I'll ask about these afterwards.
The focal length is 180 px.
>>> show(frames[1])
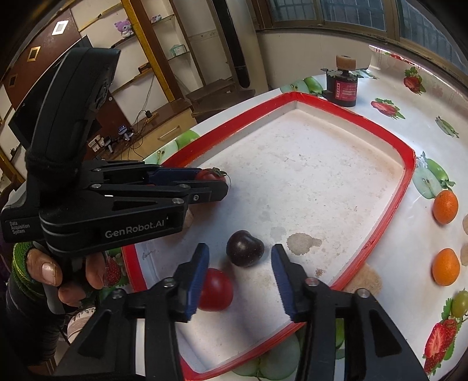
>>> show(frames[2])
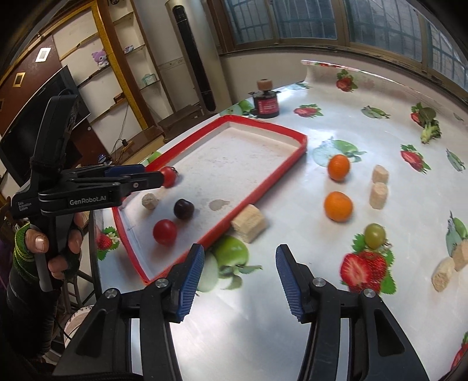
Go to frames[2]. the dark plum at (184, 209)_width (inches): 1.1
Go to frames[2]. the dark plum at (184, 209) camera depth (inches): 8.9
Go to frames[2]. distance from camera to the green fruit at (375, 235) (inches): 5.8
